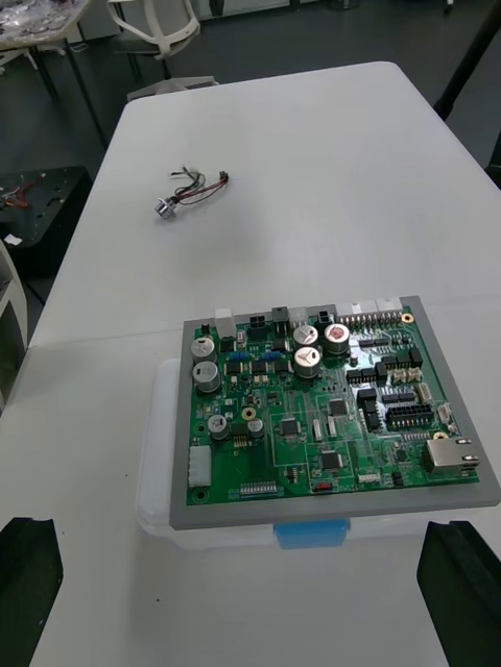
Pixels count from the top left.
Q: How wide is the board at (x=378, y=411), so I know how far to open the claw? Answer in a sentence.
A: It measures about 0.173 m.
